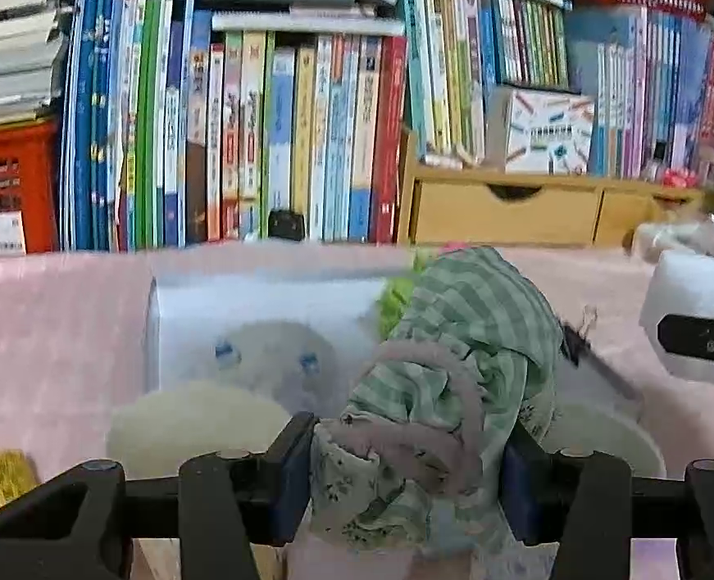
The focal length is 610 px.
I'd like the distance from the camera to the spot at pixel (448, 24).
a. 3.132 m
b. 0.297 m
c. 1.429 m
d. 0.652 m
d
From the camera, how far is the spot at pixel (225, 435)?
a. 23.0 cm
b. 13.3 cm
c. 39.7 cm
a
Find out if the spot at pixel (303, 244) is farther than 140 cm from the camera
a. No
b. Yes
a
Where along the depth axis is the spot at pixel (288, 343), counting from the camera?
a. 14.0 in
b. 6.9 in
a
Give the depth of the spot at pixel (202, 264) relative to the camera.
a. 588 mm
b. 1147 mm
a
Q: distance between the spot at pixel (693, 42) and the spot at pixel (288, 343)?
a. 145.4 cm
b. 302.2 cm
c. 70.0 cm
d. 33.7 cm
c
